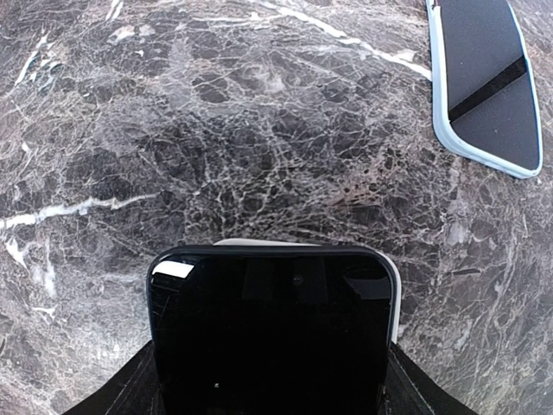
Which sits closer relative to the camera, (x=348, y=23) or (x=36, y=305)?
(x=36, y=305)

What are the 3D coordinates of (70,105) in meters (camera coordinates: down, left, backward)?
(-0.054, 0.104, -0.125)

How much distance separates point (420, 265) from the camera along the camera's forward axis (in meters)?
0.116

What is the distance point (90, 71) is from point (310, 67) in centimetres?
11.6

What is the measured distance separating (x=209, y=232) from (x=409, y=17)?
164 millimetres

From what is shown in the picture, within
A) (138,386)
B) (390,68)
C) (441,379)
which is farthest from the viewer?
(390,68)

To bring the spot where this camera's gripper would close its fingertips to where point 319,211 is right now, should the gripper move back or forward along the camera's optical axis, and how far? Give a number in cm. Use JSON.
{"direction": "forward", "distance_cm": 2.6}

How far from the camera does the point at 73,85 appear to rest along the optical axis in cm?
12.7

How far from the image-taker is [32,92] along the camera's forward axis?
4.97 inches

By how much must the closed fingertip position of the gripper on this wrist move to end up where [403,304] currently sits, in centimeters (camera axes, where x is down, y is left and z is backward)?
(-1.1, -5.7, -2.0)

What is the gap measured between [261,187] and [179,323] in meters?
0.064

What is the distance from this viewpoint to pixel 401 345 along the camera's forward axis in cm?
11.1

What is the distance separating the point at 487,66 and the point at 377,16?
6.9 centimetres

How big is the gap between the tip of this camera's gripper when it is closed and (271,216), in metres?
0.055

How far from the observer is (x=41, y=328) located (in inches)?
4.24

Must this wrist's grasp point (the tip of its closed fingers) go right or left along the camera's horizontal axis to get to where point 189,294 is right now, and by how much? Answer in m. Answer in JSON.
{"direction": "left", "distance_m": 0.022}

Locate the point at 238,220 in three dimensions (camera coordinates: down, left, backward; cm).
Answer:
(0.5, 1.2, -11.8)

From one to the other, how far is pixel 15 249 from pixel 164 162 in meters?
0.096

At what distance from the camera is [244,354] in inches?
2.99

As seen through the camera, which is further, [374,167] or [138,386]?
[374,167]

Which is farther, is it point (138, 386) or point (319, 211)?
point (319, 211)

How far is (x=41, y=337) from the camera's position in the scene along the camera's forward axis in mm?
107

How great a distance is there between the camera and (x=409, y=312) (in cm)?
11.3

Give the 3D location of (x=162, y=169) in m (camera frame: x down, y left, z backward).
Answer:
(-0.017, 0.046, -0.121)

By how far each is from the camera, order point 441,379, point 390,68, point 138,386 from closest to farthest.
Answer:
1. point 138,386
2. point 441,379
3. point 390,68

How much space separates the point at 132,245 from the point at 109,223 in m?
0.015

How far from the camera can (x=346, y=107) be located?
0.415 feet
